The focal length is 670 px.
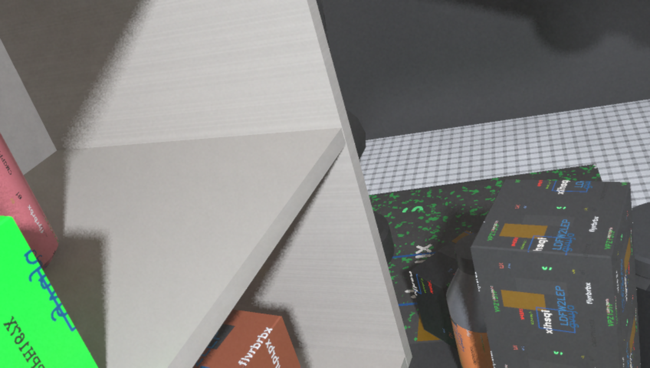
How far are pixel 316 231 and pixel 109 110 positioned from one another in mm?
183

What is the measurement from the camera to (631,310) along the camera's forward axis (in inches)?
15.17

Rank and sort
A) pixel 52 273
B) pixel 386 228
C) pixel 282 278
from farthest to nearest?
pixel 386 228
pixel 282 278
pixel 52 273

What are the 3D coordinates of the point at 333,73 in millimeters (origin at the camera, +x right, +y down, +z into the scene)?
(6, -72, 440)

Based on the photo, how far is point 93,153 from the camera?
532mm

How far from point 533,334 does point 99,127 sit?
35.7 cm

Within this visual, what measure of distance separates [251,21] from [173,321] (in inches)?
8.19

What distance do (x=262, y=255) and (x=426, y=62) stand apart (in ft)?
1.89

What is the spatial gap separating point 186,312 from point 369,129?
651mm

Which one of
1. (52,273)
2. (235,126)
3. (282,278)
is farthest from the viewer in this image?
(282,278)

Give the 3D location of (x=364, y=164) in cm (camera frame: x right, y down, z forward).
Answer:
(5.2, -2.6, 88.4)

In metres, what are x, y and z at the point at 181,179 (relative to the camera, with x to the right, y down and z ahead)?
(-0.095, -0.003, 0.444)

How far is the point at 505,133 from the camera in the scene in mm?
855

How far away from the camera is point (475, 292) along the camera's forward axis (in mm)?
448

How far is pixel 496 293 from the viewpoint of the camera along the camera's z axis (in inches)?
14.23

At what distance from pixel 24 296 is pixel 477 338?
1.006 ft

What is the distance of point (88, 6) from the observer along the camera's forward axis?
0.47 metres

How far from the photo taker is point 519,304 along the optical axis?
358 millimetres

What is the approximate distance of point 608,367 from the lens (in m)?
0.35

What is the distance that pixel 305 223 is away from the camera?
50.7cm

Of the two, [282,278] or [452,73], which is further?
[452,73]

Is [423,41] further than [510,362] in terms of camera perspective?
Yes

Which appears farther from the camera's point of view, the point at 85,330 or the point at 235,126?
the point at 235,126
